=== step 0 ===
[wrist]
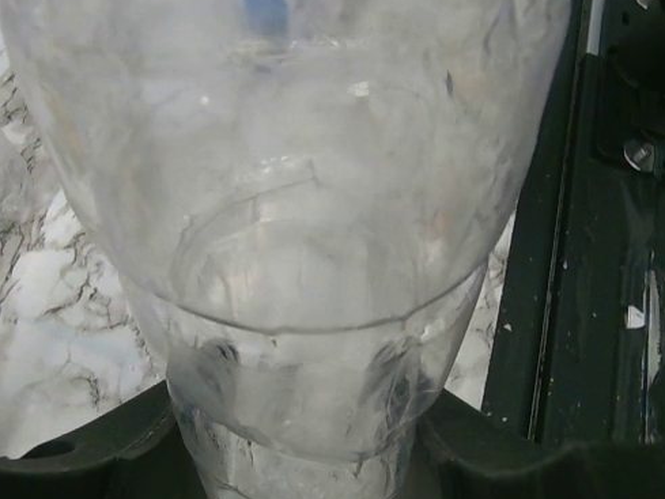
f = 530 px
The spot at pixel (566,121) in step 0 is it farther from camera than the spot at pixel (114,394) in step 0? yes
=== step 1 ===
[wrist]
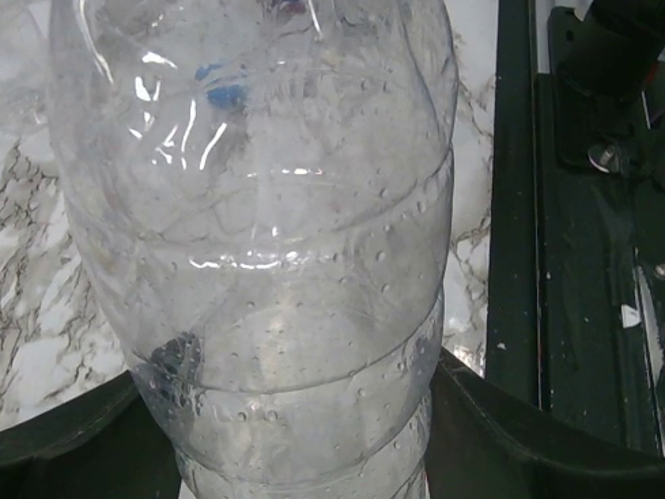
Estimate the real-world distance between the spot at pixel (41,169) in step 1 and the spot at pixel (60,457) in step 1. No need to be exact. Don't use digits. thirty-seven centimetres
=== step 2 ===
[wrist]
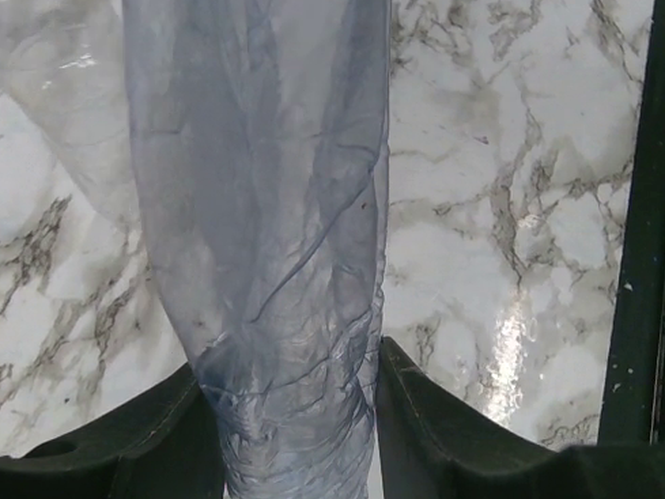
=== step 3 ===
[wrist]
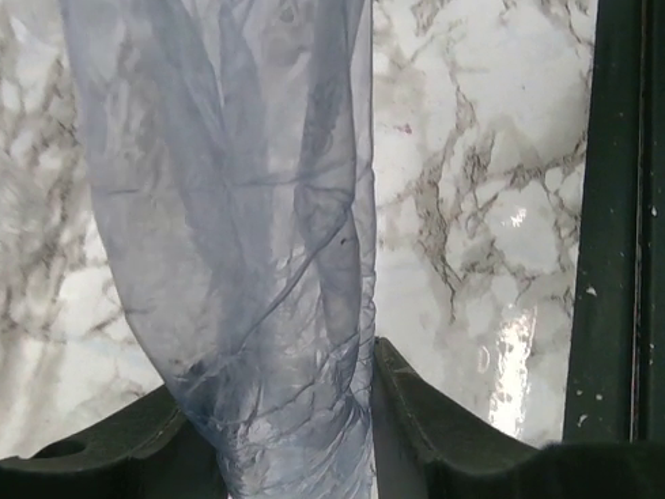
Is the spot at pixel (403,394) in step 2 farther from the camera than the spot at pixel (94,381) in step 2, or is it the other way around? the spot at pixel (94,381) in step 2
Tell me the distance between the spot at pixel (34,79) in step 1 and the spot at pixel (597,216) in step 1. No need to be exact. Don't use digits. forty-two centimetres
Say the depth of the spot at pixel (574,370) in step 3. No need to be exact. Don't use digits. twenty-seven centimetres
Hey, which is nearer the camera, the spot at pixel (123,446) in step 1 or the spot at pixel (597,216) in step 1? the spot at pixel (123,446) in step 1
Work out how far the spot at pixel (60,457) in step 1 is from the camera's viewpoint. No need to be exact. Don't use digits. seven centimetres
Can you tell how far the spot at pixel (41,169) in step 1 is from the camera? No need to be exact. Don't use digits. thirty-nine centimetres
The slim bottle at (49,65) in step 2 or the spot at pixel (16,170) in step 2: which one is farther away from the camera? the spot at pixel (16,170) in step 2
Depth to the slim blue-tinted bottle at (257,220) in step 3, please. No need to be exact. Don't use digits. eight centimetres
